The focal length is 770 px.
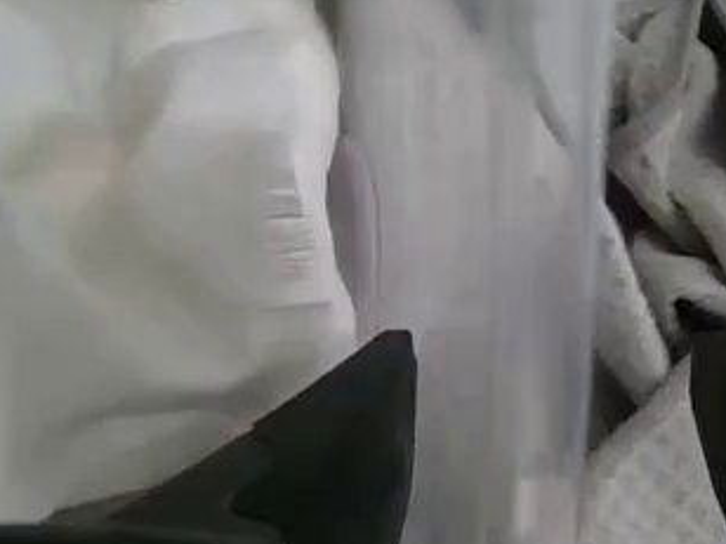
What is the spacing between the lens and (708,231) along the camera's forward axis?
0.196 m

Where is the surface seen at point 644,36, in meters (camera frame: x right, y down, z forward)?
(0.079, -0.066, 0.202)

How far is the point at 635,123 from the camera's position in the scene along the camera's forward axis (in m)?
0.200

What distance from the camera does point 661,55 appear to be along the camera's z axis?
0.200 meters

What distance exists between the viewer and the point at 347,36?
17.3cm

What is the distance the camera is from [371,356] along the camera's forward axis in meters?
0.098

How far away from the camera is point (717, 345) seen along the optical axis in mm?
99

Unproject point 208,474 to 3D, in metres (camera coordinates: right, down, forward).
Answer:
(-0.013, 0.017, 0.070)

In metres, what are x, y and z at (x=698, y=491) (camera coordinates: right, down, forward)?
(0.090, 0.059, 0.196)

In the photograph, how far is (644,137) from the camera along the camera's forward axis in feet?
0.644

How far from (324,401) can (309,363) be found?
8.6cm

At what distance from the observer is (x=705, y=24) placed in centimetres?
19.9

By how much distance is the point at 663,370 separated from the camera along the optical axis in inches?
7.85
